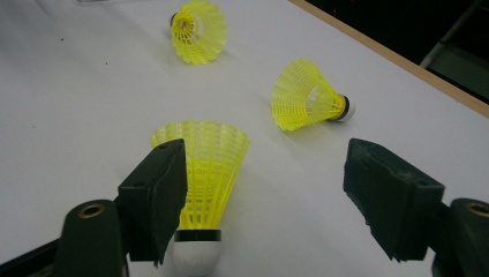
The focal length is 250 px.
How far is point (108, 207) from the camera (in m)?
0.064
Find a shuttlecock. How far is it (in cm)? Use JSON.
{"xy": [216, 142], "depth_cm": 14.4}
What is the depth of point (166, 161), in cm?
8.0
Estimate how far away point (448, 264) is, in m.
0.060
